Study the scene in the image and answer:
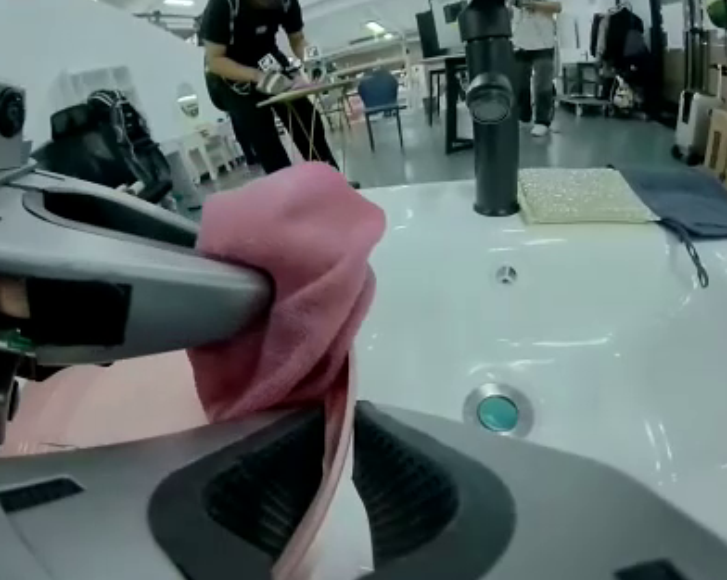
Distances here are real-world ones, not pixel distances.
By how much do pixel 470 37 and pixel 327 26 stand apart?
212.71 inches

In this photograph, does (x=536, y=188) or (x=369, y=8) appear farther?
(x=369, y=8)

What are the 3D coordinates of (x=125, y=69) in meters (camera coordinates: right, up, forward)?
(-2.758, 2.552, 2.037)

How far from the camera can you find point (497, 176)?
0.23m

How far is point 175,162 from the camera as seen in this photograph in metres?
2.71

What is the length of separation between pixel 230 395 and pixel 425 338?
18.8cm

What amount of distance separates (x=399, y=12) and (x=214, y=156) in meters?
3.79

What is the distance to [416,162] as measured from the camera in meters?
2.07

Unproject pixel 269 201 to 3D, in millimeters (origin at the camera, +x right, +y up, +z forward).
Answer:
(-35, 33, 98)

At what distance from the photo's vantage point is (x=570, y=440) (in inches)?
7.54

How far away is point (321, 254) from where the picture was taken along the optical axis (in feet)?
0.33

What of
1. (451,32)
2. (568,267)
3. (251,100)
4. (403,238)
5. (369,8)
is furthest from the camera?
(369,8)

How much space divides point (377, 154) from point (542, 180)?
8.170 ft

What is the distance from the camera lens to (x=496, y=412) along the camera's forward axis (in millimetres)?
227

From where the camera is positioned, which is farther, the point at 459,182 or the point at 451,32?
the point at 451,32

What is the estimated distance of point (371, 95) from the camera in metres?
2.42

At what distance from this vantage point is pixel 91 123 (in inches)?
48.36

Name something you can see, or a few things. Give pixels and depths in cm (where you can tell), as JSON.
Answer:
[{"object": "cloth", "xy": [290, 278], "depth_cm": 9.7}, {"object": "plate", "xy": [101, 408]}]
